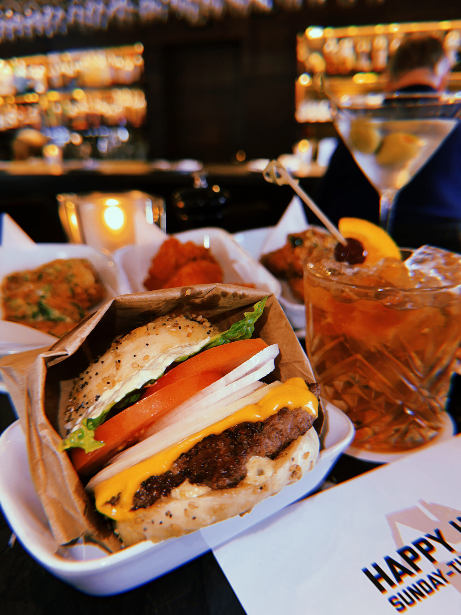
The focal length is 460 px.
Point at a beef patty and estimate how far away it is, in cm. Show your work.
Pixel: (227, 456)
Edges: (133, 500), (312, 415)
Apparent span = √((312 − 133)² + (500 − 415)²) = 198 px
True span ≈ 8.0 cm
Distance from the camera = focal length × true span / apparent span = 460 × 8.0 / 198 = 18.6 cm
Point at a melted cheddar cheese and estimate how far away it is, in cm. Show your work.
Pixel: (168, 456)
Edges: (96, 503), (306, 385)
Apparent span = √((306 − 96)² + (503 − 385)²) = 241 px
True span ≈ 9.8 cm
Distance from the camera = focal length × true span / apparent span = 460 × 9.8 / 241 = 18.7 cm
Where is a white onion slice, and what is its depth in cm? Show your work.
Pixel: (180, 430)
Edges: (87, 487), (278, 382)
Apparent span = √((278 − 87)² + (487 − 382)²) = 218 px
True span ≈ 9.3 cm
Distance from the camera = focal length × true span / apparent span = 460 × 9.3 / 218 = 19.6 cm
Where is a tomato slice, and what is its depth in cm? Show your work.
Pixel: (138, 420)
Edges: (74, 465), (218, 371)
Apparent span = √((218 − 74)² + (465 − 371)²) = 172 px
True span ≈ 7.6 cm
Distance from the camera = focal length × true span / apparent span = 460 × 7.6 / 172 = 20.3 cm
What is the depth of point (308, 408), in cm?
20.0
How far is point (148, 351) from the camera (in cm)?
21.5
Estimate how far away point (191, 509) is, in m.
0.171
